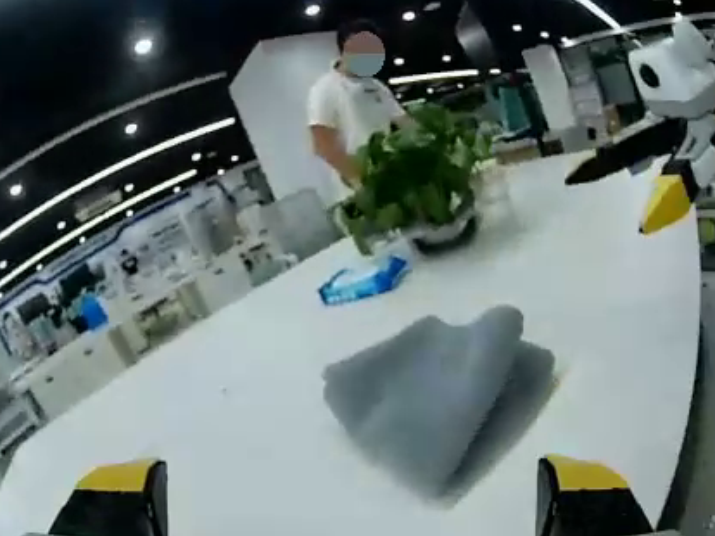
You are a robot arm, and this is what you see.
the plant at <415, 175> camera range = 71 centimetres.
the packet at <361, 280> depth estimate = 71 centimetres.
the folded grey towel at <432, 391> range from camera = 31 centimetres.
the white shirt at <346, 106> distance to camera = 165 centimetres.
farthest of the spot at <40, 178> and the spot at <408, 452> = The spot at <40, 178>.
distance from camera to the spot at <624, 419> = 22 centimetres.
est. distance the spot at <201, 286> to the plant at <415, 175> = 239 centimetres.
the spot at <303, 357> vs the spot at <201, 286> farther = The spot at <201, 286>.
